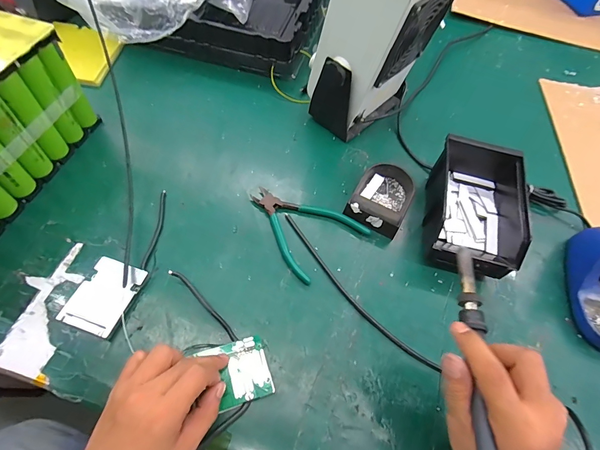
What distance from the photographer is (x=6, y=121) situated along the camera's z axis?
38.2 centimetres

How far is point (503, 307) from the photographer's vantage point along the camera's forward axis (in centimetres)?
41.8

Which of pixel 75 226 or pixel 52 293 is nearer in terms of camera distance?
pixel 52 293

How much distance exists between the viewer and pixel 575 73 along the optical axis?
2.188ft

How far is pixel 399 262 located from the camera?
1.436ft

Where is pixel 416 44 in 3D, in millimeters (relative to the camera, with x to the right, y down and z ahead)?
(154, -238, 445)

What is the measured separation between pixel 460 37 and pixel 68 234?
79.0 centimetres

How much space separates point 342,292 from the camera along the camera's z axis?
40.9cm

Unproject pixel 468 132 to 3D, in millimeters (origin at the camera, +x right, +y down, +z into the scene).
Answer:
(285, -157, 569)

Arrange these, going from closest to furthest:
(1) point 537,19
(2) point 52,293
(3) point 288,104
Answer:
(2) point 52,293 → (3) point 288,104 → (1) point 537,19

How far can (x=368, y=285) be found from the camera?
41.7 centimetres

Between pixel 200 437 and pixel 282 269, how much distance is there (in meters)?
0.19

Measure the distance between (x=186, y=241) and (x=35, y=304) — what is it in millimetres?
171

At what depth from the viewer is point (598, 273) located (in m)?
0.40

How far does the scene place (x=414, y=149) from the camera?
54.2 cm

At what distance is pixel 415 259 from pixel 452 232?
5.8 centimetres

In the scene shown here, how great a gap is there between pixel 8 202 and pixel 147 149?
18.0cm

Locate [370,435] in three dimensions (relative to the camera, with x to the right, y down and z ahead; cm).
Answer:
(7.0, 21.0, 33.6)

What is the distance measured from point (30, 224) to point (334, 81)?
1.413ft

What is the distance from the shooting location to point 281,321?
38.4 cm

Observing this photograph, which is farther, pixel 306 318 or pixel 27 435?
pixel 27 435

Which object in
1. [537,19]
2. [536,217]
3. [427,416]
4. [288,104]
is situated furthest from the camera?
[537,19]

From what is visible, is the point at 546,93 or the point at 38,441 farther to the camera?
the point at 546,93
